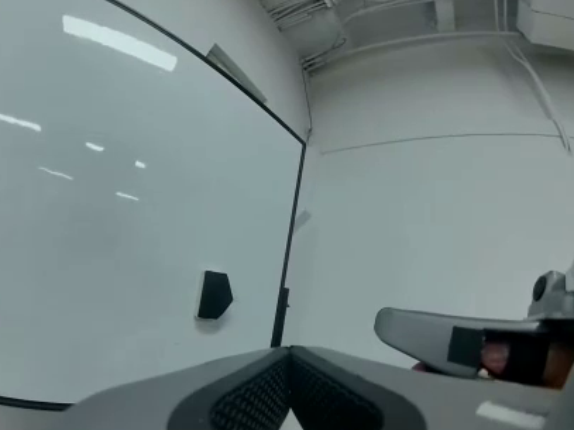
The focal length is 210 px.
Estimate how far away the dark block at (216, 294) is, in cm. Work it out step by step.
Real size ≈ 10.9 cm
Edge pixels: (212, 319), (220, 273)
Apparent size = sqrt((220 - 212)^2 + (319 - 273)^2) = 47 px
Depth = focal length * real size / apparent size = 210 * 10.9 / 47 = 48.7 cm
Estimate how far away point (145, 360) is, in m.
0.36
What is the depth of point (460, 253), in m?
0.94
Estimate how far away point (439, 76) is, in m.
1.15
